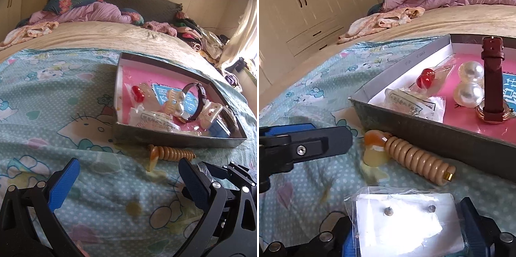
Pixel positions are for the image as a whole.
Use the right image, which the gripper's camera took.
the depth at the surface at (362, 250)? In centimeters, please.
8.1 cm.

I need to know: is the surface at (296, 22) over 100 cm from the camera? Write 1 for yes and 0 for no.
1

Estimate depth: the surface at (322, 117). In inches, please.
10.1 in.

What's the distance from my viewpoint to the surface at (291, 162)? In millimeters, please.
88 mm.

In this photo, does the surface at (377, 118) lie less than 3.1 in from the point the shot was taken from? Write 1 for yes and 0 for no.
0

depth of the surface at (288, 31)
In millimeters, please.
1667 mm.

